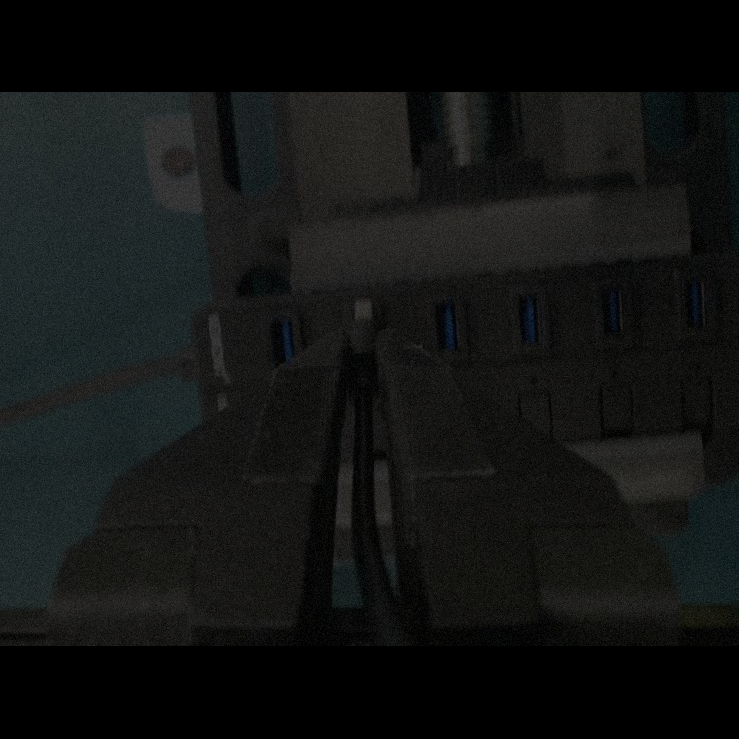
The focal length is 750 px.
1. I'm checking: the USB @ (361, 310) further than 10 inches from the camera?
no
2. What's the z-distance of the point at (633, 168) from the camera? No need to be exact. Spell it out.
eight inches
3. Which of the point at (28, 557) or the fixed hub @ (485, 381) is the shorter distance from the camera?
the fixed hub @ (485, 381)
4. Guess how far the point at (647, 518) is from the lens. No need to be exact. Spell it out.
eight inches
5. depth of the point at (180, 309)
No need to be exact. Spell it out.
ten inches
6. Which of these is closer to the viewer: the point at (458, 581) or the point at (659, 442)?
the point at (458, 581)
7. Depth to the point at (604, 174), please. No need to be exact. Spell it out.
eight inches
